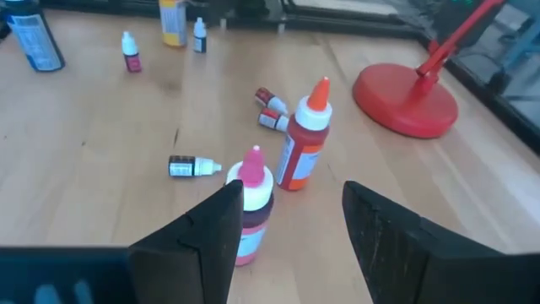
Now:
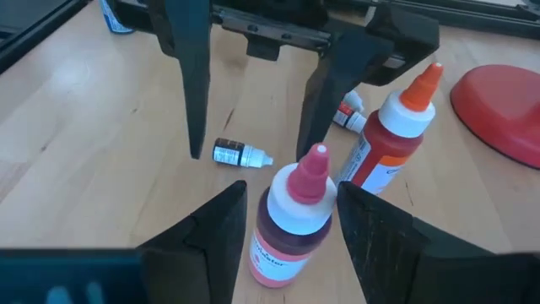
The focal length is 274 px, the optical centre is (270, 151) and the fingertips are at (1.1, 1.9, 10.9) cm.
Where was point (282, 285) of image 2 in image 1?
[248, 260]
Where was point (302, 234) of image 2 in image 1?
[252, 210]
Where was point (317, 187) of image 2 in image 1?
[258, 174]
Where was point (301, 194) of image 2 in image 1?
[248, 181]
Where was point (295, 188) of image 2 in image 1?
[243, 178]
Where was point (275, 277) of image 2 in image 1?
[242, 253]
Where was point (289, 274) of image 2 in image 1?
[252, 247]
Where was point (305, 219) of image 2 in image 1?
[253, 199]
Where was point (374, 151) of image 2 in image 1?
[297, 144]
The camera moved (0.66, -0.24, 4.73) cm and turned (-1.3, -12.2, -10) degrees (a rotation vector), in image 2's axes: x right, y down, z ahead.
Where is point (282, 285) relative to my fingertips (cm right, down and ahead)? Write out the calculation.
Match in image 1: (248, 260)
Lens distortion: small
Without the rotation = (248, 260) rotated by (1.3, 12.2, 10) degrees = (288, 252)
Disparity in y = 252 − 285 = -33 px
Pixels from centre = 252 − 151 = 101 px
Depth = (focal length × move down − pixels from centre × move ahead) / disparity = (274 × (-0.24) − 101 × 4.73) / (-33) = (-65.76 − 477.73) / (-33) = -543.49 / (-33) = 16.5 cm
Right of the camera = (x − centre x) × depth / focal length = (282 − 270) × 16.5 / 274 = 0.7 cm
Down from the camera = (y − centre y) × depth / focal length = (285 − 151) × 16.5 / 274 = 8.1 cm
From the fingertips = (right, down, depth) − fingertips = (0.7, 8.1, 16.5) − (1.1, 1.9, 10.9) = (-0.4, 6.2, 5.6) cm
Would the fingertips close on that exact spot? no
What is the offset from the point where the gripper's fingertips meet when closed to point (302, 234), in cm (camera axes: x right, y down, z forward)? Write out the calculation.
Match in image 1: (252, 210)
Lens distortion: small
Without the rotation = (252, 210) rotated by (1.3, 12.2, 10) degrees = (301, 205)
Disparity in y = 205 − 234 = -29 px
Pixels from centre = 205 − 151 = 54 px
Depth = (focal length × move down − pixels from centre × move ahead) / disparity = (274 × (-0.24) − 54 × 4.73) / (-29) = (-65.76 − 255.42) / (-29) = -321.18 / (-29) = 11.1 cm
Right of the camera = (x − centre x) × depth / focal length = (302 − 270) × 11.1 / 274 = 1.3 cm
Down from the camera = (y − centre y) × depth / focal length = (234 − 151) × 11.1 / 274 = 3.4 cm
From the fingertips = (right, down, depth) − fingertips = (1.3, 3.4, 11.1) − (1.1, 1.9, 10.9) = (0.2, 1.5, 0.2) cm
Would the fingertips close on that exact spot? maybe
